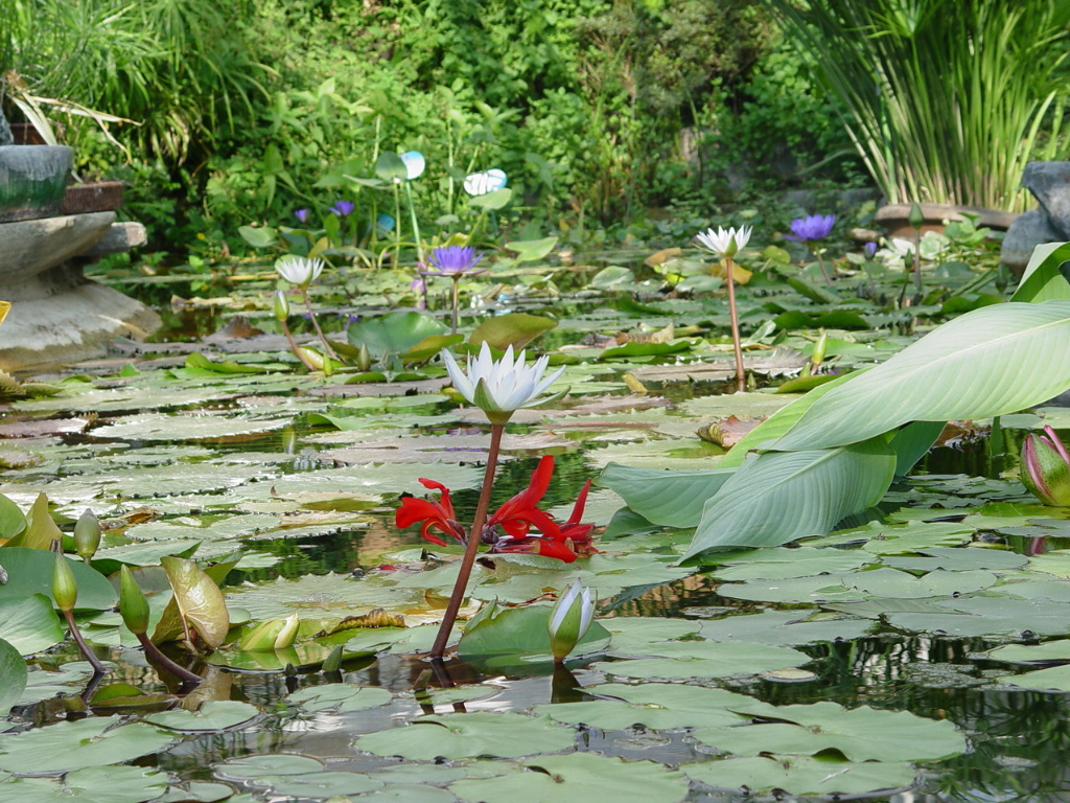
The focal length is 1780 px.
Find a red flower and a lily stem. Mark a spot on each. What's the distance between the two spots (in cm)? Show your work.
Red flower: at (508, 522), depth ≈ 182.4 cm
Lily stem: at (470, 544), depth ≈ 155.7 cm
Offset in the image plane ≈ 3.0 cm
Depth offset = 182.4 - 155.7 = 26.7 cm
Total distance = sqrt(offset in the image plane^2 + depth offset^2) = sqrt(3.0^2 + 26.7^2) = 26.9 cm
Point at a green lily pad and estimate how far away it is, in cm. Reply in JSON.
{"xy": [840, 734], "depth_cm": 137.0}
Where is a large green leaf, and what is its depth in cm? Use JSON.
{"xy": [794, 496], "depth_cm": 190.4}
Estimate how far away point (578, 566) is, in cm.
183.7
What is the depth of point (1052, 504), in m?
1.966
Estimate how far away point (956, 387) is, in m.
1.923
